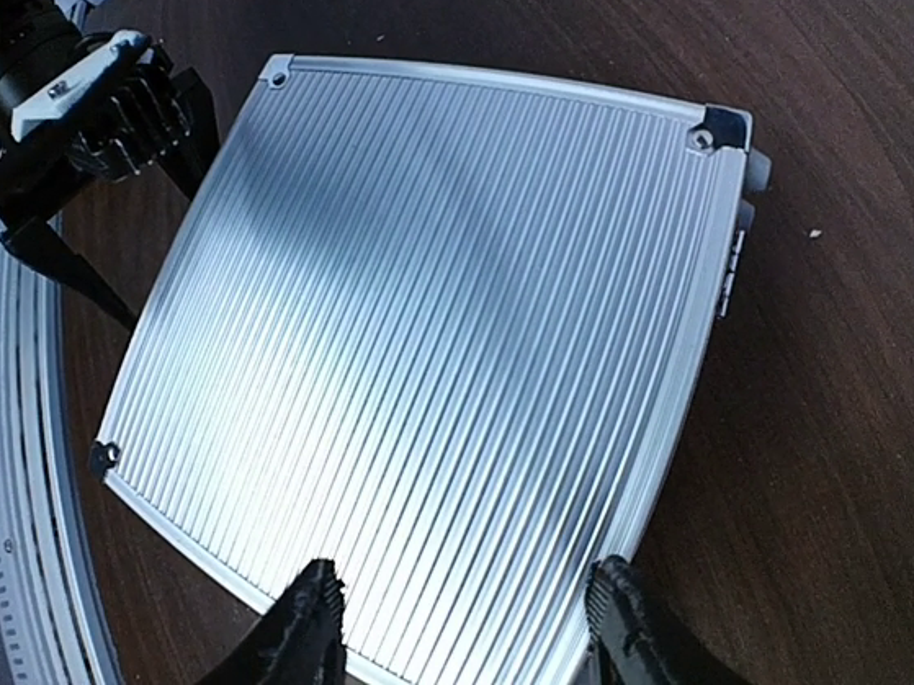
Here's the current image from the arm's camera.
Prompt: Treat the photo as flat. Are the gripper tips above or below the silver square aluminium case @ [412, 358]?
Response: Below.

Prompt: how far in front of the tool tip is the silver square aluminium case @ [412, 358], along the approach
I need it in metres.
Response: Approximately 0.076 m.

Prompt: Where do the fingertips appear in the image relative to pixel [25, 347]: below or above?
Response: Below.

